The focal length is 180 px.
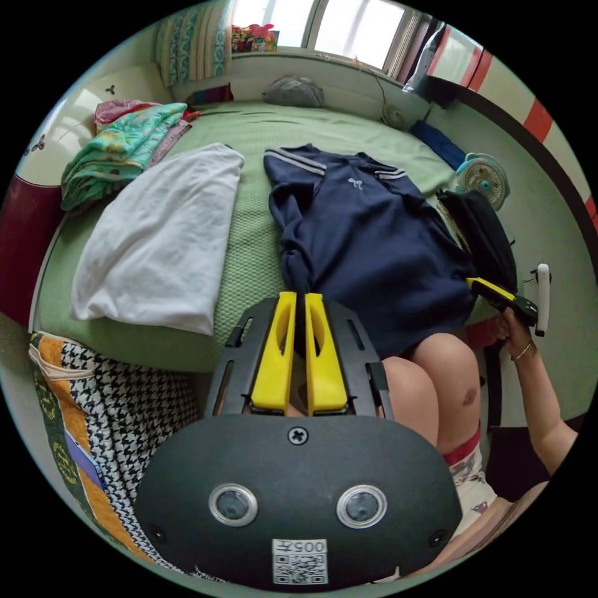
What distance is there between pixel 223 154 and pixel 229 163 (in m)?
0.04

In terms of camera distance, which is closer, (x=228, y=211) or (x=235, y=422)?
(x=235, y=422)

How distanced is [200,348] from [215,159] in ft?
1.26

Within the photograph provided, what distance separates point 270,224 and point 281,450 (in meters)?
0.34

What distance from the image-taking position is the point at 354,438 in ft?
0.15

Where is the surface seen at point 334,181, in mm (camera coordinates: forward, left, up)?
(365, -77, 296)

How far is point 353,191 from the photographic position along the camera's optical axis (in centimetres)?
37.1

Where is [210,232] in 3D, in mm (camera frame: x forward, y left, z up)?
(262, 157, 119)

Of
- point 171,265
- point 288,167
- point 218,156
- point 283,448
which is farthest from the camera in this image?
point 288,167

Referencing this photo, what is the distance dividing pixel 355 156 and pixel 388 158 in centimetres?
24.2

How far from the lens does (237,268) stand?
28.4 centimetres

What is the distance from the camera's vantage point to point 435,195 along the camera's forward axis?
1.554ft

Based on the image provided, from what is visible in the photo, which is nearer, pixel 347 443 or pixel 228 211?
pixel 347 443

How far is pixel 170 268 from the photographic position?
22.9cm

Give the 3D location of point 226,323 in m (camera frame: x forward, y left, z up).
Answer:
(0.260, 0.120, -0.033)

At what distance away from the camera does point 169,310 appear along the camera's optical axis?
0.22 metres

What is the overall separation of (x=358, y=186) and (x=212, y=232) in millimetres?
372

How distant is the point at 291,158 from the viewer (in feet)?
1.18

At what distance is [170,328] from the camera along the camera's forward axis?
0.767 feet

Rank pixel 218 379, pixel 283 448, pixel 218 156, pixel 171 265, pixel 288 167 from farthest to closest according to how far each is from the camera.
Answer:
pixel 288 167 → pixel 218 156 → pixel 171 265 → pixel 218 379 → pixel 283 448

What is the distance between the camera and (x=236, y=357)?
0.08 metres

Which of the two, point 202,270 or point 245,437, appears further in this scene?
point 202,270

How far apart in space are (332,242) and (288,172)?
0.21m
